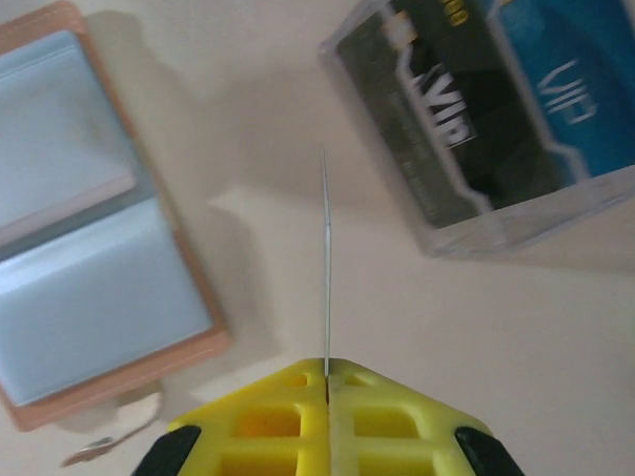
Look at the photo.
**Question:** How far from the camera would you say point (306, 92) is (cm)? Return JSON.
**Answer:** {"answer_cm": 17.6}

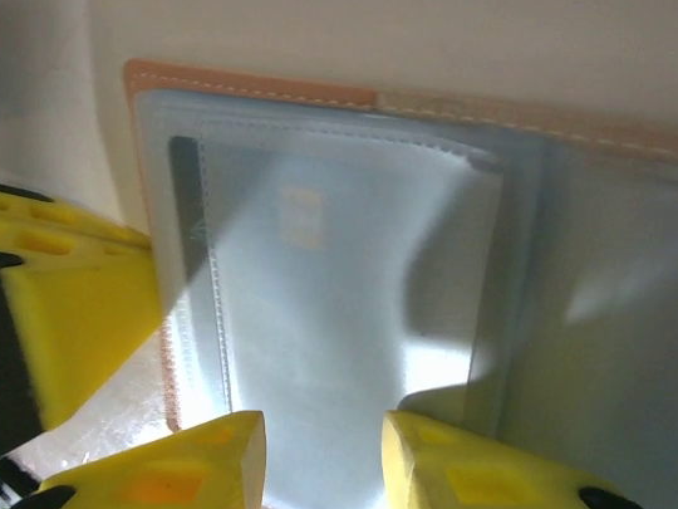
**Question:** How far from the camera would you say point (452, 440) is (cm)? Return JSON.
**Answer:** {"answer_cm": 7.8}

